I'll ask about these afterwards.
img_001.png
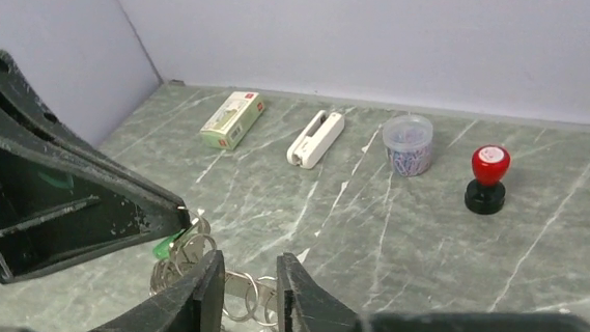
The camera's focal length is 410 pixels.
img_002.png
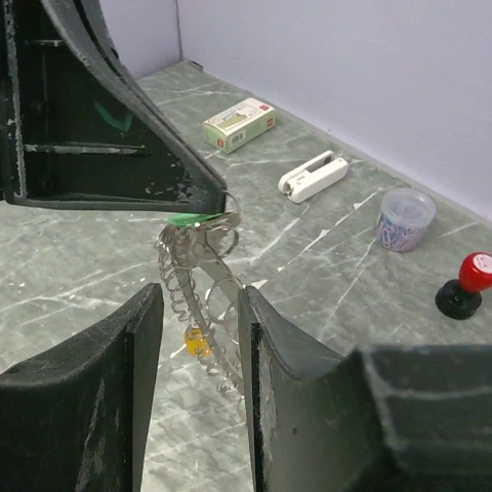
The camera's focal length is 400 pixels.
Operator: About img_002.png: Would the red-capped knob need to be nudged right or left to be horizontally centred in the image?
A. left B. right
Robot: A
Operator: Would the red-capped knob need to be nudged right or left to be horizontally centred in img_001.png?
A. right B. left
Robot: B
